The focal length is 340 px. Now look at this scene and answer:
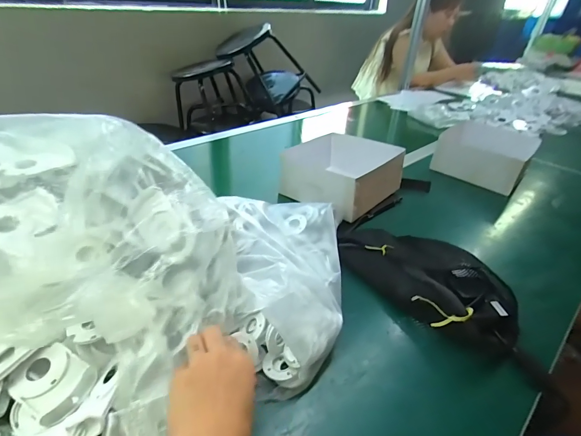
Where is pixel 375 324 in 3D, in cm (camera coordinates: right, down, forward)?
(11.9, 14.9, 47.2)

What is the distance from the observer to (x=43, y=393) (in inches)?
13.43

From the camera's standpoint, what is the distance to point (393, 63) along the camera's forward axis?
192.8 centimetres

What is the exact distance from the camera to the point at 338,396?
1.281 ft

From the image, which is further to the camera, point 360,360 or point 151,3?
point 151,3

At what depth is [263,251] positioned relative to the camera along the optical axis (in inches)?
19.35

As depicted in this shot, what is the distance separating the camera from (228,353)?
325mm

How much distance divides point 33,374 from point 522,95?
1.733 meters

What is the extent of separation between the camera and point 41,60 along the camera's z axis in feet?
5.541

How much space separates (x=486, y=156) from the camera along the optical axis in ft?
2.709

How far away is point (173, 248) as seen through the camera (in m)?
0.425

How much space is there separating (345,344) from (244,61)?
1671mm

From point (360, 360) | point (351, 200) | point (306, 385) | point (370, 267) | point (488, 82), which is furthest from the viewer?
point (488, 82)

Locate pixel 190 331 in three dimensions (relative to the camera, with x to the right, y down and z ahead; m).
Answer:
(-0.112, 0.128, 0.380)

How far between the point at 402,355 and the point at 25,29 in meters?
2.099

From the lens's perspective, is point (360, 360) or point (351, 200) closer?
point (360, 360)

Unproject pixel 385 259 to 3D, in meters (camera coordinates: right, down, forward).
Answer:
(0.154, 0.066, 0.544)

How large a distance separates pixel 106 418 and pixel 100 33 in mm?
1990

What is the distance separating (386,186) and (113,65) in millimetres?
1774

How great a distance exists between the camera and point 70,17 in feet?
5.394

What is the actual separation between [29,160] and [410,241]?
0.586 m

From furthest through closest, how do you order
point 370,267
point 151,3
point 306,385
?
1. point 151,3
2. point 370,267
3. point 306,385

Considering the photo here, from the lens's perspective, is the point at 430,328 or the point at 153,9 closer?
the point at 430,328
